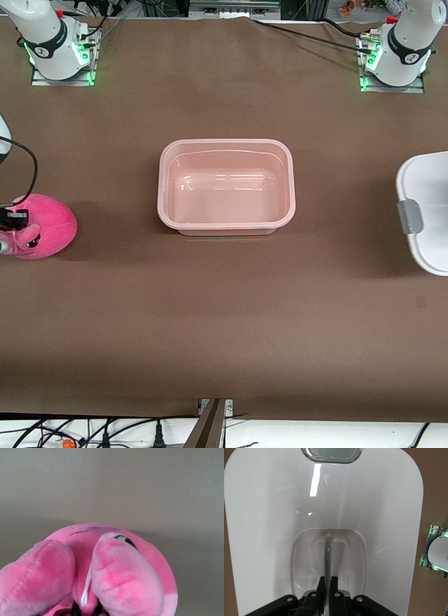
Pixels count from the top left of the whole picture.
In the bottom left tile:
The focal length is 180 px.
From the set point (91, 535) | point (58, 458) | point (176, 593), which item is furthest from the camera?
point (58, 458)

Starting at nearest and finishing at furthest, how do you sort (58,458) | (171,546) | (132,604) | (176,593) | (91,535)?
(132,604) → (91,535) → (176,593) → (58,458) → (171,546)

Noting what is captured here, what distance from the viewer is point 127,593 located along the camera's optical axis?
0.322 feet

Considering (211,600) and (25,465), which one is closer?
(25,465)

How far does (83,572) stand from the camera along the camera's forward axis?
5.17 inches

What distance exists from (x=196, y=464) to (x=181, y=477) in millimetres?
28

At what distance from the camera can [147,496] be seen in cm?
29.6

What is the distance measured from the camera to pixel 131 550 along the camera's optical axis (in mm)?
119

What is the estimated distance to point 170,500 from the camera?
29.7 centimetres

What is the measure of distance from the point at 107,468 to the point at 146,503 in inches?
3.31

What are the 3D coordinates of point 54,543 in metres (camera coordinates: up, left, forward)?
(-0.008, 0.040, 0.125)

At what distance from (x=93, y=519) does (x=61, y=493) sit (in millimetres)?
66

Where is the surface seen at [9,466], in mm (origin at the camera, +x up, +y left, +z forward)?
(107, 167, 293)

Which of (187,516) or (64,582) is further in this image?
(187,516)

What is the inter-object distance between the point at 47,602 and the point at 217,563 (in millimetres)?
300

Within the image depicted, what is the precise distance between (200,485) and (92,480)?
0.549 feet

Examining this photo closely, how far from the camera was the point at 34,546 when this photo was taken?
0.123m

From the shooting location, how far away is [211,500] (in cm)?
29.5

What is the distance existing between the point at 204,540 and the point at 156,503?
0.102 metres

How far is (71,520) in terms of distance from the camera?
1.008 ft

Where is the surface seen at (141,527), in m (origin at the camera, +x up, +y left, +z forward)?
(0.007, -0.048, 0.307)

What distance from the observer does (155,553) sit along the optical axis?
209 mm
